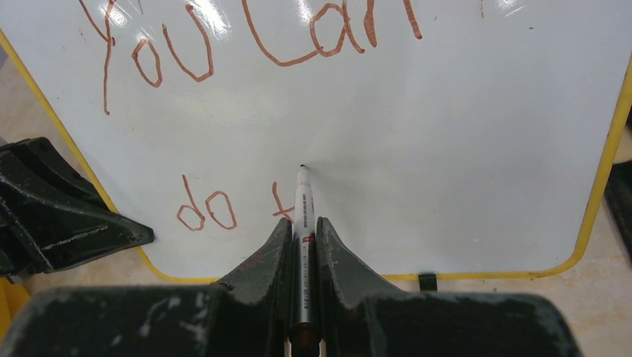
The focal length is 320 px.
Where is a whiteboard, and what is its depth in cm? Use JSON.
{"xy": [437, 100], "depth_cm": 18.0}
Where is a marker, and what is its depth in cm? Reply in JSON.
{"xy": [303, 305], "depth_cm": 9.1}
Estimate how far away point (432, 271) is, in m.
0.250
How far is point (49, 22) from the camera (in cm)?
18.8
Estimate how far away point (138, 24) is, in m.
0.182
